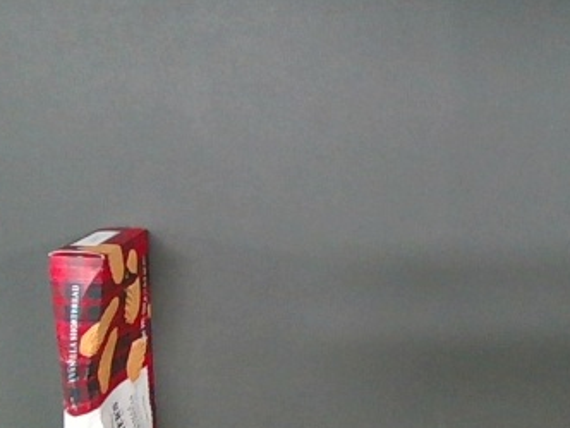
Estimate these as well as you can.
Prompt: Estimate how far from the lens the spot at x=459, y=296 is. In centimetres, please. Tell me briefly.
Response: 54.3 cm, roughly.

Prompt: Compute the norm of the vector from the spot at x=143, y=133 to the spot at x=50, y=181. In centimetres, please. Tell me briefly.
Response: roughly 8.5 cm

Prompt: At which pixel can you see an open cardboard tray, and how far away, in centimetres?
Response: I can't answer that: there isn't an open cardboard tray in the photo.

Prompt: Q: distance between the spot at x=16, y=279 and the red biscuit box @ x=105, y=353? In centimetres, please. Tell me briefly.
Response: About 13.3 cm apart.

